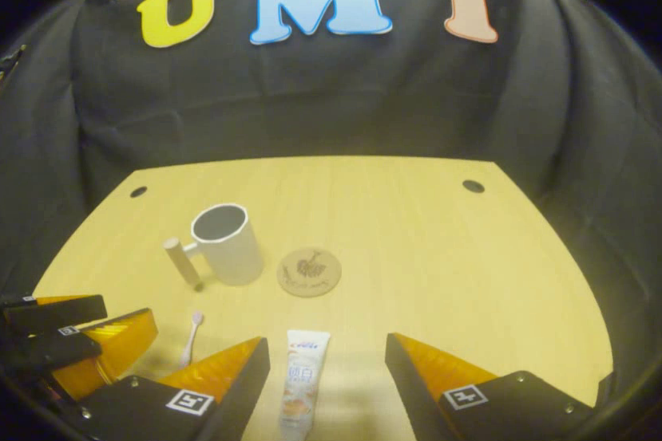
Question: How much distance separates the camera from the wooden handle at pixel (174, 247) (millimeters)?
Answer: It's roughly 281 millimeters from the lens.

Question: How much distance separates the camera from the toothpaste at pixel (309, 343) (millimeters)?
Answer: It's roughly 268 millimeters from the lens.

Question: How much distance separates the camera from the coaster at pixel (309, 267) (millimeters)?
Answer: It's roughly 380 millimeters from the lens.

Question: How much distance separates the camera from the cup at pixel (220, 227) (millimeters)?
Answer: It's roughly 367 millimeters from the lens.

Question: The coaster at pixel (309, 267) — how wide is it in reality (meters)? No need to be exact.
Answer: It's about 0.09 meters across.

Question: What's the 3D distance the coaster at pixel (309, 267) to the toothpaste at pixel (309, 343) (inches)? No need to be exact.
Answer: Looks like 5 inches.

